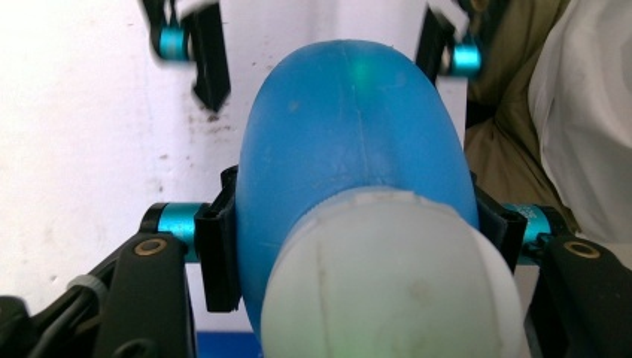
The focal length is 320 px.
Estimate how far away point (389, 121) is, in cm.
8.7
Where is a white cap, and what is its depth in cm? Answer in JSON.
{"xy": [391, 287], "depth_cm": 5.9}
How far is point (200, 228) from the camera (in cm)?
9.0
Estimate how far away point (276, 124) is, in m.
0.09
